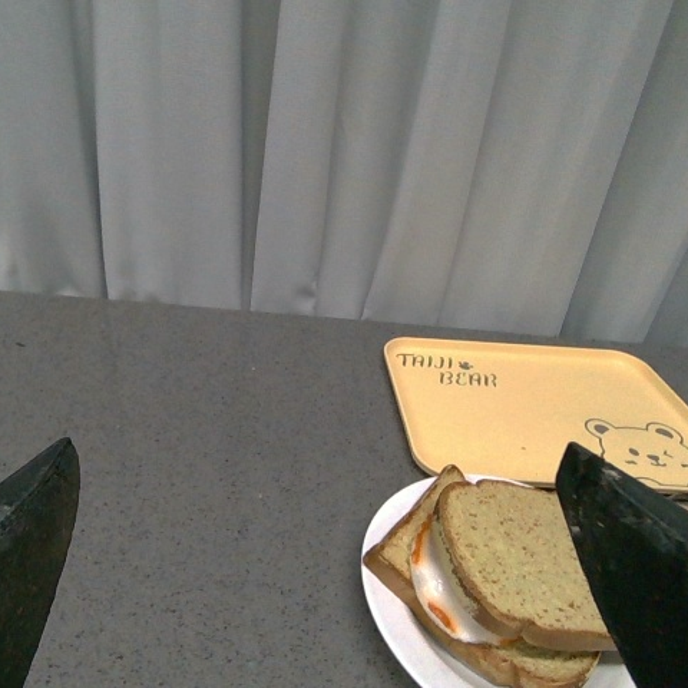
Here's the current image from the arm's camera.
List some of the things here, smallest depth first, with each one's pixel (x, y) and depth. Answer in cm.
- sandwich: [490, 569]; 33.5 cm
- white plate: [417, 651]; 34.1 cm

